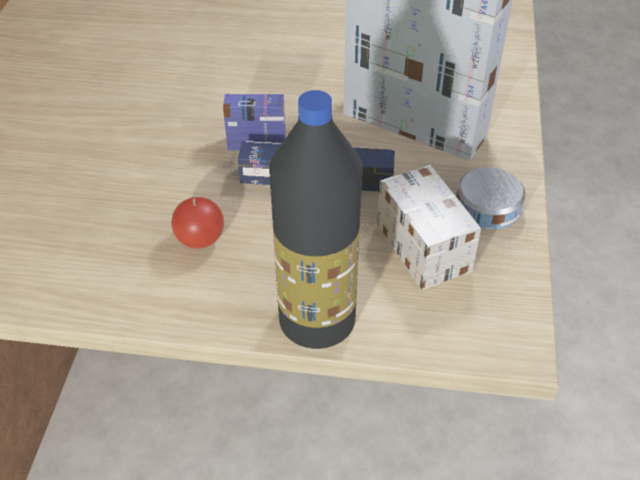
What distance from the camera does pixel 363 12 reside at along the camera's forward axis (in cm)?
106.9

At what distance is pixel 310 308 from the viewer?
0.88m

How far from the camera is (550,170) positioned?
227.9 cm

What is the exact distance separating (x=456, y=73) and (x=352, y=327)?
354 mm

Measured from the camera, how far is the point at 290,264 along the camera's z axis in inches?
33.01

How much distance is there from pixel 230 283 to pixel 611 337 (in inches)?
47.27

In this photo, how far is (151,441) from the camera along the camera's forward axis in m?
1.73

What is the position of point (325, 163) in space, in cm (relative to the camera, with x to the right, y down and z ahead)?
(0.5, -6.8, 75.0)

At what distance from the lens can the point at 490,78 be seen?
1.06m

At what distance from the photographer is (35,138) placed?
1.17 m

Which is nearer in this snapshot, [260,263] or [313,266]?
[313,266]

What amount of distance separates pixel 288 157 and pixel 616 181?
1705 millimetres

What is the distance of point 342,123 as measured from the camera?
3.917 feet

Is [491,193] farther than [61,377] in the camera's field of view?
No

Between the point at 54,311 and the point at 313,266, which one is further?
the point at 54,311

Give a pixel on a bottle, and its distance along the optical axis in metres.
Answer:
(316, 226), 0.786 metres

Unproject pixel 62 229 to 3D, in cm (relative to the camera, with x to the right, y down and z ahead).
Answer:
(-32.4, -1.3, 105.6)

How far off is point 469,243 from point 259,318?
25.5 cm
